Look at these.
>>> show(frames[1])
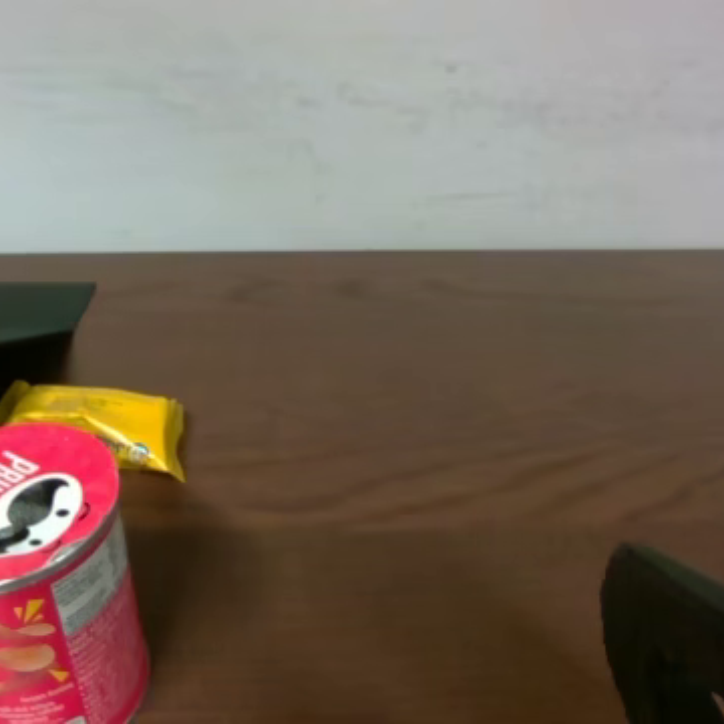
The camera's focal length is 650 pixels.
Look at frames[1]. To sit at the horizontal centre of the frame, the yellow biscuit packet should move right.
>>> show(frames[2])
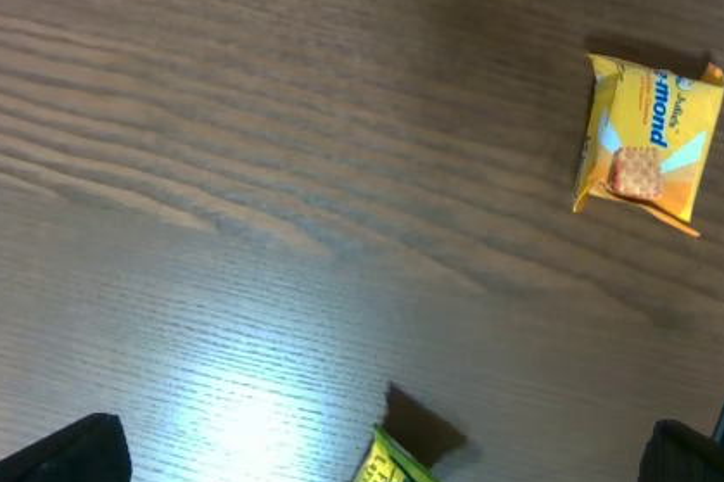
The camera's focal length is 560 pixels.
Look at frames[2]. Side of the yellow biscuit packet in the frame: right.
